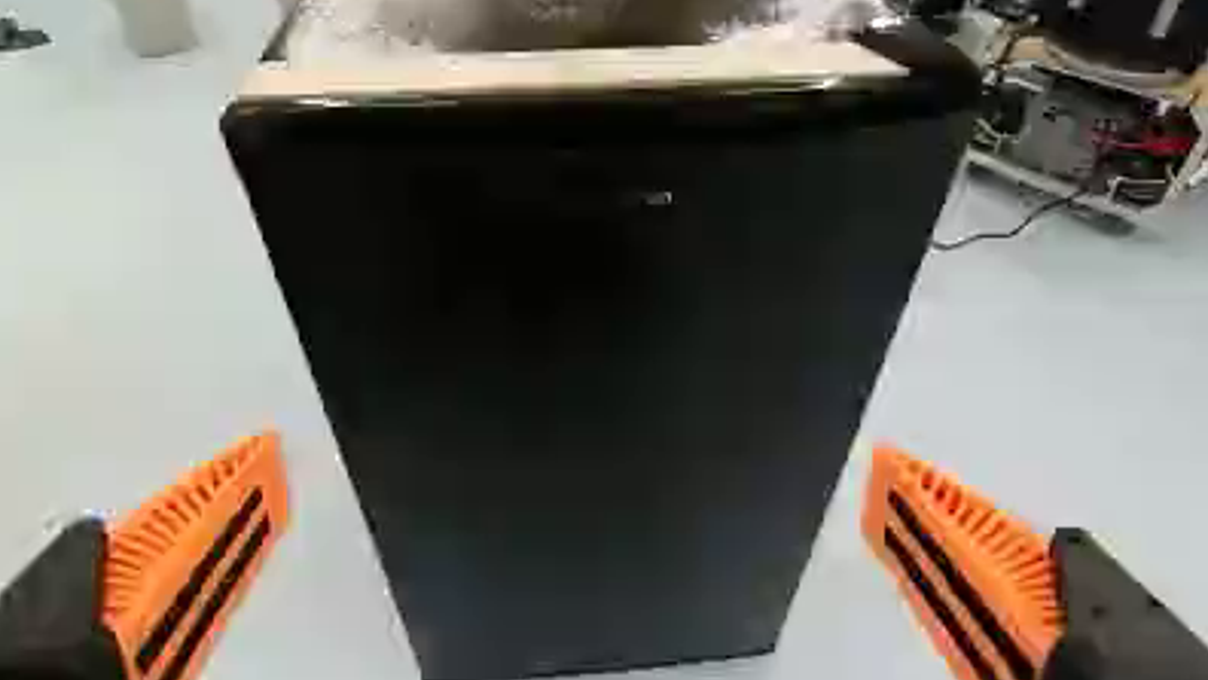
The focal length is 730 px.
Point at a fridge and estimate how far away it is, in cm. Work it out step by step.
Location: (602, 358)
Edge pixels: (288, 306), (911, 292)
Apparent size = √((911 - 288)² + (306 - 292)²) = 623 px
True size ≈ 45.9 cm
Depth = focal length × true size / apparent size = 730 × 45.9 / 623 = 53.8 cm
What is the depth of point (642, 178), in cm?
46.8
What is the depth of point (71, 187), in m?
1.868
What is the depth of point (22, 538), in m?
1.106
